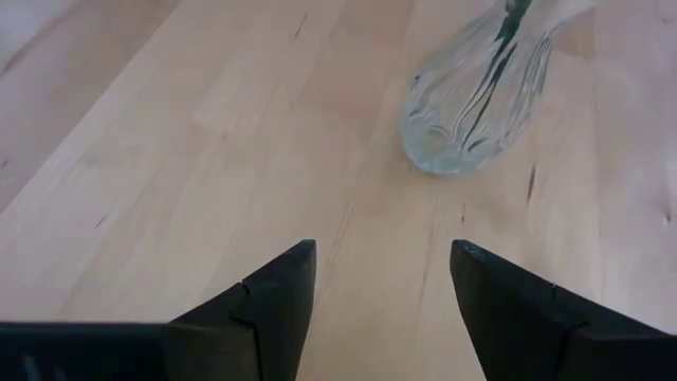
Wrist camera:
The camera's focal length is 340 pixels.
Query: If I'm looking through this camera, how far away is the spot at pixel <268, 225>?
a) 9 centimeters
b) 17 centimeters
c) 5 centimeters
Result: b
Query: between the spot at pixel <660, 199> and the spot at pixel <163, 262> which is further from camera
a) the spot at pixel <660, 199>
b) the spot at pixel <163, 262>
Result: a
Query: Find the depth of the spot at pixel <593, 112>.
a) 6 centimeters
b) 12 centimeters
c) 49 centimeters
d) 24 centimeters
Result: d
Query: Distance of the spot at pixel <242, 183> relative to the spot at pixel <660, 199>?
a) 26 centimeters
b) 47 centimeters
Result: a
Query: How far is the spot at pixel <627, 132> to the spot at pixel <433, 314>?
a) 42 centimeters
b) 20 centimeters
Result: b
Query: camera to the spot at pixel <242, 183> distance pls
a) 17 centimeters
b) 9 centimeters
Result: a
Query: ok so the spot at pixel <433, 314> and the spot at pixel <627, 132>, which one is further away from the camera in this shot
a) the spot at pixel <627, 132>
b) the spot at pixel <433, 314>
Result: a
